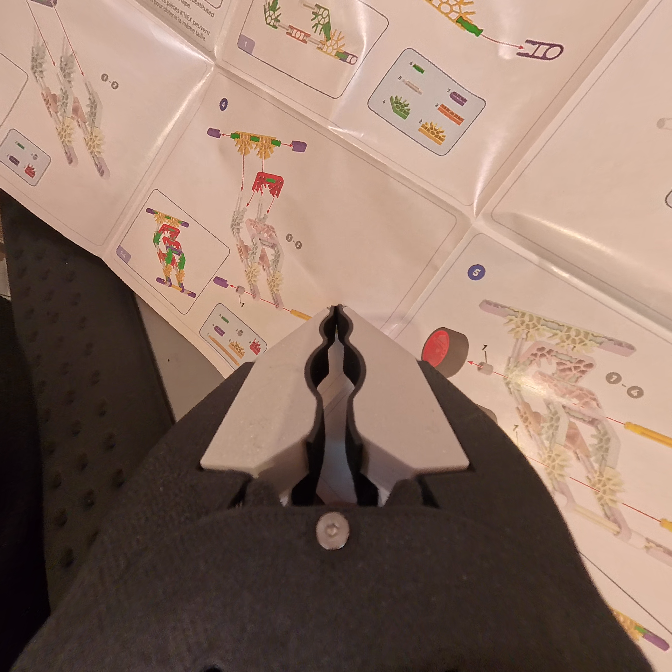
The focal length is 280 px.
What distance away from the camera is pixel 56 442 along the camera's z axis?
7.10 inches

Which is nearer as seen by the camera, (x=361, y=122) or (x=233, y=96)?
(x=361, y=122)

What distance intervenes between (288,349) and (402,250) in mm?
87

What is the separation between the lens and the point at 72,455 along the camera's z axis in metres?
0.174

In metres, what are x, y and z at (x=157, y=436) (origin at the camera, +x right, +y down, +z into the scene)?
(-0.105, 0.059, 0.165)

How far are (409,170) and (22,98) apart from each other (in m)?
0.291

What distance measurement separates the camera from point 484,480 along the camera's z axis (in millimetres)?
61

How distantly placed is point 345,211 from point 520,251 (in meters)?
0.091

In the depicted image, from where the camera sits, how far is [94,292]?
0.204 metres

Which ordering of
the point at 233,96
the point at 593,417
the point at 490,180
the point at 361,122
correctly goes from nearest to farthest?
the point at 593,417 → the point at 490,180 → the point at 361,122 → the point at 233,96

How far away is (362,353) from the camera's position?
0.099m

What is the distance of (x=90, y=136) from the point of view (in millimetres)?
202

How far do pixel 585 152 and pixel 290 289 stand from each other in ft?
0.501

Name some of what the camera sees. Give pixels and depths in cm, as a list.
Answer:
- large folded-out instruction sheet [345, 203]: 16.0 cm

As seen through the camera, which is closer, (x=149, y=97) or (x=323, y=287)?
(x=323, y=287)

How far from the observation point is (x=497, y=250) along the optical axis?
134mm

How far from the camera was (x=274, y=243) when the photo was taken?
174 millimetres

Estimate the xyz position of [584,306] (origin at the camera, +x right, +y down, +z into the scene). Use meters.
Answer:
(0.107, -0.013, 0.121)
